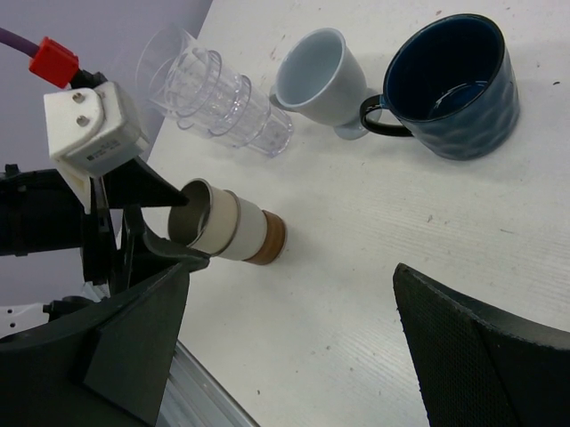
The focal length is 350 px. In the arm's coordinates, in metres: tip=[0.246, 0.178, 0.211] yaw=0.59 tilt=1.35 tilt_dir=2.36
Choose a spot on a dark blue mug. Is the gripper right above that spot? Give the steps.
Dark blue mug: pixel (450, 84)
Going straight down, the gripper lands at: (446, 311)
Gap right in the image: about 0.045 m
Gap up in the image: about 0.196 m
Image right, in the arm's axes = (cos(yaw), sin(yaw)) = (cos(0.59), sin(0.59)) = (0.831, 0.556)
Image up, in the arm's axes = (-sin(yaw), cos(yaw)) = (-0.556, 0.831)
Move = gap right * image right + gap up * image up = 0.045 * (0.831, 0.556) + 0.196 * (-0.556, 0.831) = (-0.072, 0.188) m
Goal = tip + move = (0.246, 0.178) + (-0.072, 0.188) = (0.174, 0.366) m
Length of the move = sqrt((-0.072)^2 + 0.188^2) = 0.201 m
Lined up (within 0.02 m)? 0.201 >= 0.02, so no
